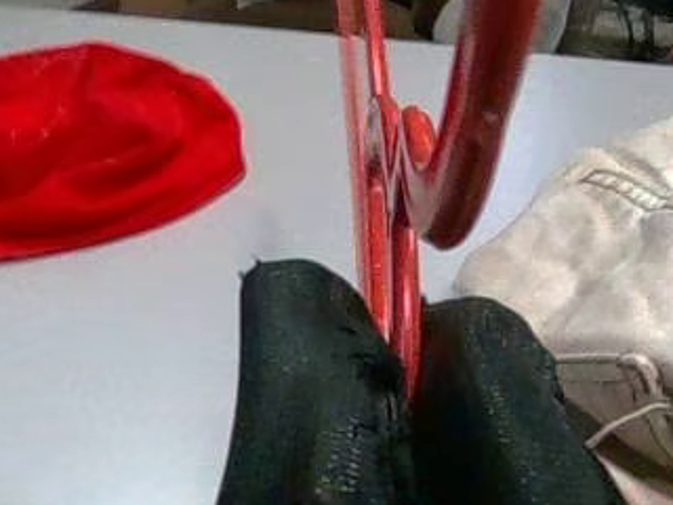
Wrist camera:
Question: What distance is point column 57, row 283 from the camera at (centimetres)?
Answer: about 38.9cm

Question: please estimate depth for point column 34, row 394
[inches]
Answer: about 12.6in

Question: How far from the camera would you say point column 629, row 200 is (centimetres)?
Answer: about 28.8cm

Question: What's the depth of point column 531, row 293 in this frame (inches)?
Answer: about 10.9in

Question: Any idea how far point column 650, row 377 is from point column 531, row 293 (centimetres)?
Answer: about 7.2cm

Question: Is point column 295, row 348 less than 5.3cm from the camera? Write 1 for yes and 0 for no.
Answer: 0

